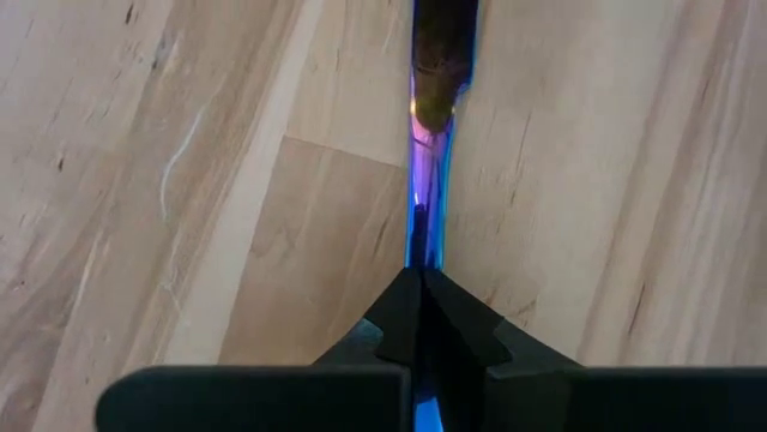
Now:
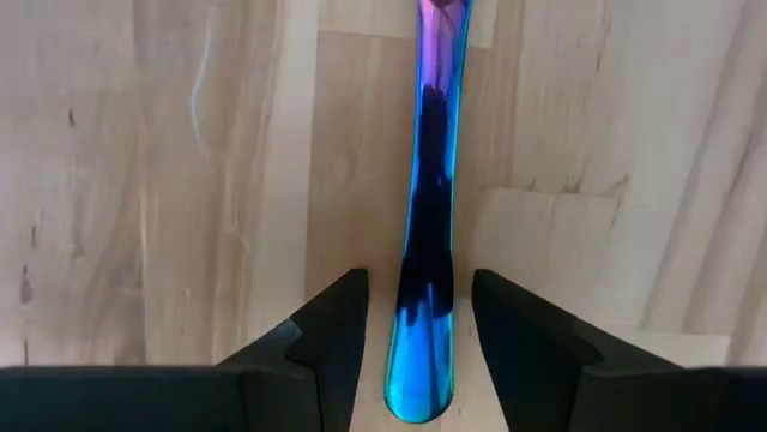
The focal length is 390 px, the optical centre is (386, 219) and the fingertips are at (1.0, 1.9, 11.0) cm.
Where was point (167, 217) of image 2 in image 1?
[110, 265]
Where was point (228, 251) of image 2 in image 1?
[158, 305]
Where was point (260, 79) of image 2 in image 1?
[228, 163]
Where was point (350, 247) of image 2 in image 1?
[271, 321]
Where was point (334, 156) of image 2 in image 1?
[275, 237]
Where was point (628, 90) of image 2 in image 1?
[537, 226]
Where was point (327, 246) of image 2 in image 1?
[251, 316]
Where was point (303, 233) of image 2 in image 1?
[232, 300]
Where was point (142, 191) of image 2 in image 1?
[97, 237]
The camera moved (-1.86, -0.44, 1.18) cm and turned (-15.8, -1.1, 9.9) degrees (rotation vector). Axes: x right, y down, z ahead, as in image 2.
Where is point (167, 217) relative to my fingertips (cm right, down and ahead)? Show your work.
Same point in image 1: (110, 265)
Lens distortion: small
With the camera's turn undone = (110, 265) rotated by (15.8, 1.1, -9.9) degrees = (126, 203)
Parallax in x = 126 − 167 = -41 px
Pixels from centre = 126 − 386 = -260 px
Depth = (focal length × move right − pixels from centre × move ahead) ÷ parallax = (390 × (-1.86) − (-260) × 1.18) ÷ (-41) = (-725.4 − (-306.8)) ÷ (-41) = -418.6 ÷ (-41) = 10.2 cm
Right of the camera = (x − centre x) × depth ÷ focal length = (167 − 386) × 10.2 ÷ 390 = -5.7 cm
Down from the camera = (y − centre y) × depth ÷ focal length = (217 − 219) × 10.2 ÷ 390 = -0.1 cm
From the fingertips = (right, down, depth) − fingertips = (-5.7, -0.1, 10.2) − (1.0, 1.9, 11.0) = (-6.7, -2.0, -0.8) cm
Between the fingers? no
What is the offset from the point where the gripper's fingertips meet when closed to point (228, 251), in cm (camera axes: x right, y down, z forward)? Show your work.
Same point in image 1: (158, 305)
Lens distortion: small
With the camera's turn undone = (158, 305) rotated by (15.8, 1.1, -9.9) degrees = (184, 232)
Parallax in x = 184 − 228 = -44 px
Pixels from centre = 184 − 386 = -202 px
Depth = (focal length × move right − pixels from centre × move ahead) ÷ parallax = (390 × (-1.86) − (-202) × 1.18) ÷ (-44) = (-725.4 − (-238.36)) ÷ (-44) = -487.04 ÷ (-44) = 11.1 cm
Right of the camera = (x − centre x) × depth ÷ focal length = (228 − 386) × 11.1 ÷ 390 = -4.5 cm
Down from the camera = (y − centre y) × depth ÷ focal length = (251 − 219) × 11.1 ÷ 390 = 0.9 cm
From the fingertips = (right, down, depth) − fingertips = (-4.5, 0.9, 11.1) − (1.0, 1.9, 11.0) = (-5.5, -1.0, 0.1) cm
Between the fingers? no
